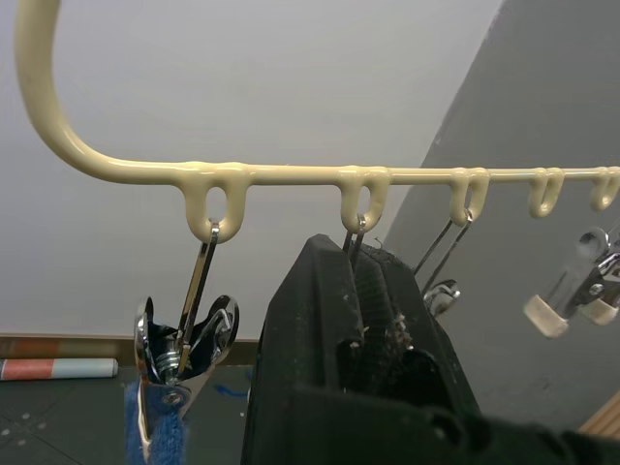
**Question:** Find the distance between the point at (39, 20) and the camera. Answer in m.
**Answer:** 0.077 m

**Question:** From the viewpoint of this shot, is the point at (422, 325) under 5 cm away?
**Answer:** Nope

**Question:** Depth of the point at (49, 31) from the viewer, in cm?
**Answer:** 8.0 cm

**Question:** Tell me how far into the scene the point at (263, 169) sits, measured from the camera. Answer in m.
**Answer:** 0.099 m

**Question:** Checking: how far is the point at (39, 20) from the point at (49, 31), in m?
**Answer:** 0.003 m

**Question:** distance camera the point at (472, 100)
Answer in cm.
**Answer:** 90.9 cm

